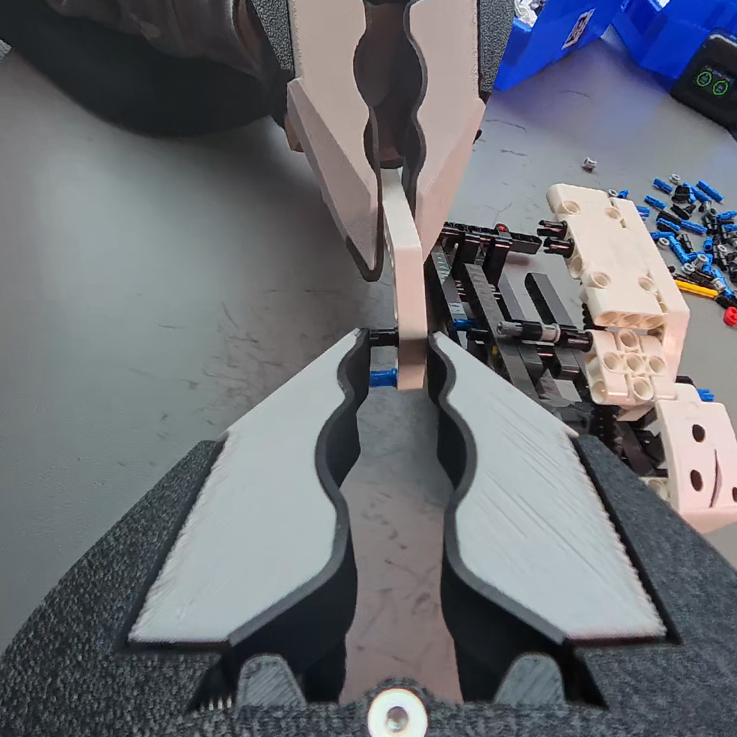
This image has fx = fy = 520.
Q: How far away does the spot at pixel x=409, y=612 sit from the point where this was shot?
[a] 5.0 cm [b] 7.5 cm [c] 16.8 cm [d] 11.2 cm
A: c
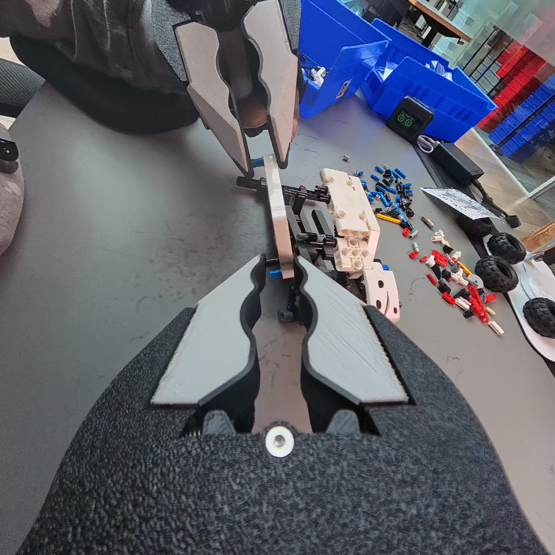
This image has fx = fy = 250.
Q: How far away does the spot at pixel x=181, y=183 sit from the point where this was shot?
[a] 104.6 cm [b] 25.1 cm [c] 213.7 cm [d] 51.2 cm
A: b
